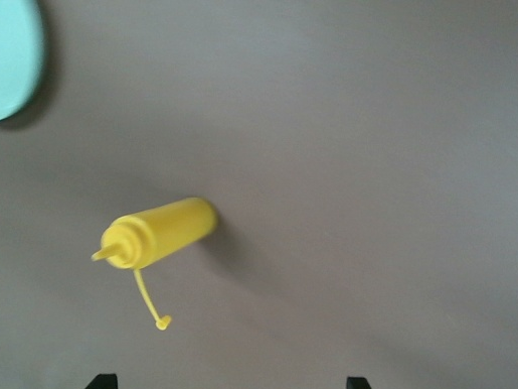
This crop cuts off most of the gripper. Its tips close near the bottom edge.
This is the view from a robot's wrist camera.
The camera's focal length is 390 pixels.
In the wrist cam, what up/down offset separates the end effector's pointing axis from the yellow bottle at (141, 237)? Up: 4.6 cm.
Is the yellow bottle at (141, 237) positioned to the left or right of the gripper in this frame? Left.
